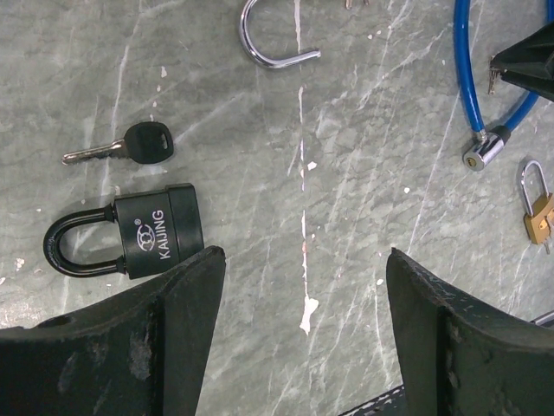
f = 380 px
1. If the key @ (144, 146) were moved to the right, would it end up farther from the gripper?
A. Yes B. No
B. No
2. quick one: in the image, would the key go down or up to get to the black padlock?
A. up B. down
B. down
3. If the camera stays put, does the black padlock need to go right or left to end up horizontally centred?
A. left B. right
B. right
